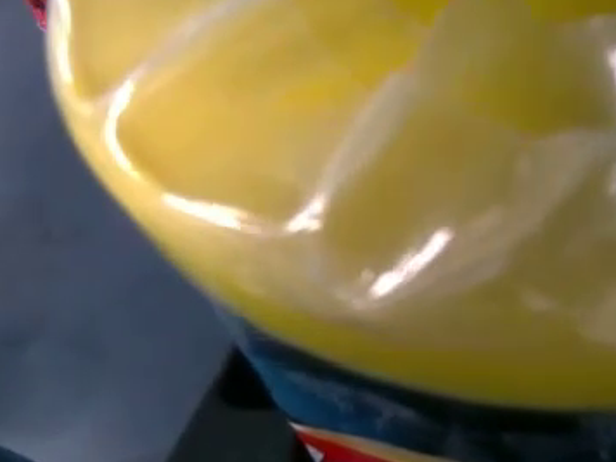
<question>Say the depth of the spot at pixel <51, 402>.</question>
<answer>Close to 246 millimeters.</answer>
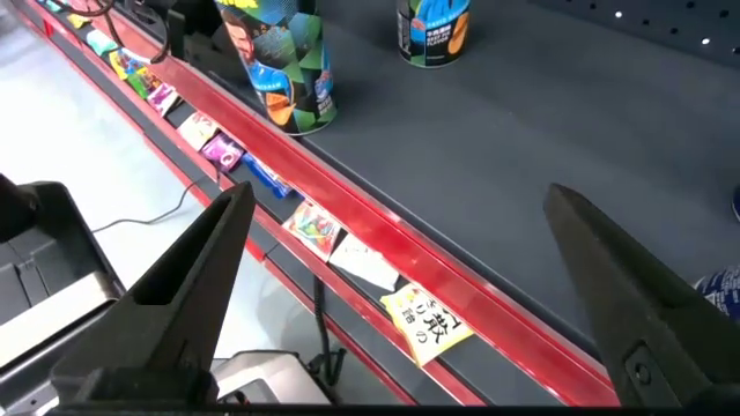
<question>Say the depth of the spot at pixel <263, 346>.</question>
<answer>Close to 1166 millimeters.</answer>
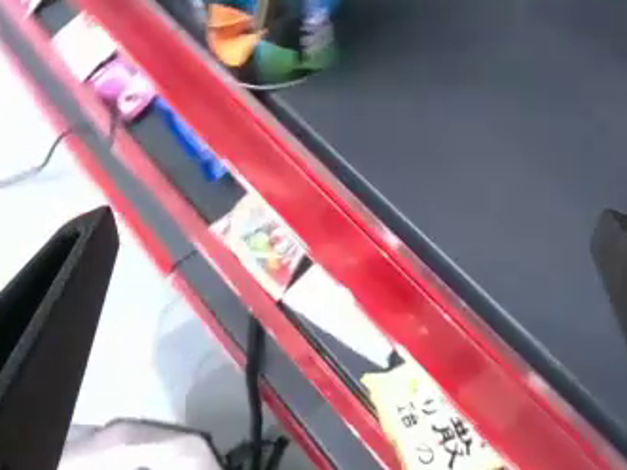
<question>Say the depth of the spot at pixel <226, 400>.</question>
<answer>Close to 1147 millimeters.</answer>
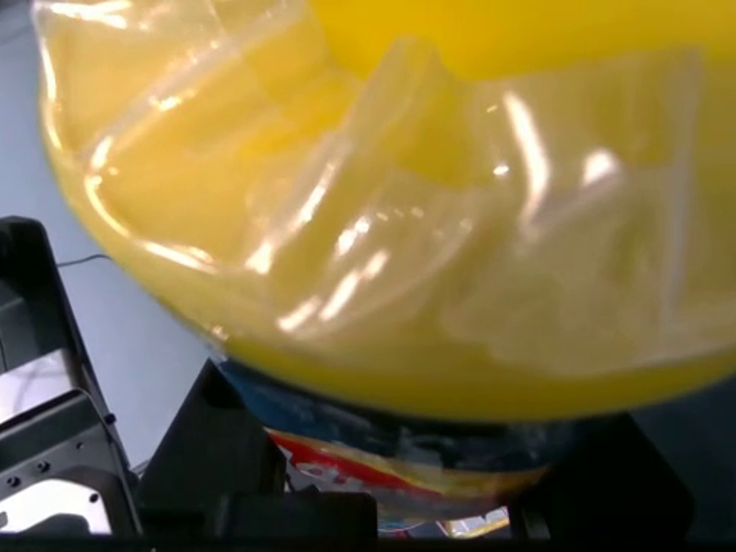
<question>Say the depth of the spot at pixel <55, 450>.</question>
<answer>Close to 426 millimeters.</answer>
